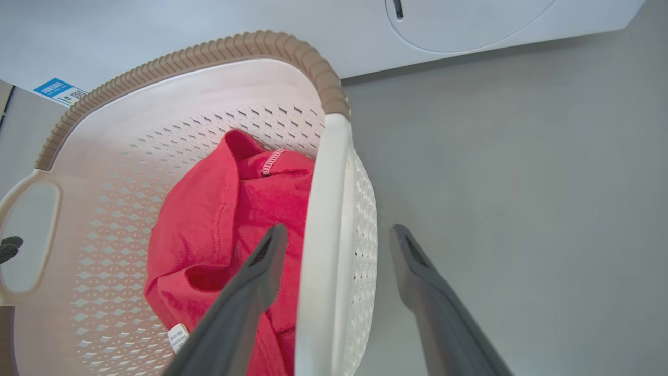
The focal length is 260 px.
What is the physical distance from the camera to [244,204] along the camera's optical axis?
0.177 meters

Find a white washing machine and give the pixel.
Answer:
(469, 26)

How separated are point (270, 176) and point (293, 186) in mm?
19

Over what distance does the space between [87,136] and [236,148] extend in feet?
0.324

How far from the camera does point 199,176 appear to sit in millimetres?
186

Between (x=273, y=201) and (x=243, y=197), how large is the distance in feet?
0.071

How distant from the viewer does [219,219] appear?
0.175m

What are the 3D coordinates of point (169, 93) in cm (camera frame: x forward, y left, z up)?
(15.3, 10.0, 5.8)

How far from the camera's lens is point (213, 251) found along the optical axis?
0.174 metres

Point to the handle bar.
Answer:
(329, 219)

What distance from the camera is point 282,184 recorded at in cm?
17.3

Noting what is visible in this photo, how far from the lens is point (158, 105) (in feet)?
0.527

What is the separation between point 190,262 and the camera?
0.578 ft

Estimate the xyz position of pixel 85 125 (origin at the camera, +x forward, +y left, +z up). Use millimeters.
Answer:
(159, 162, 41)

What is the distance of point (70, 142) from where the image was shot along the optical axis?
16.2 cm
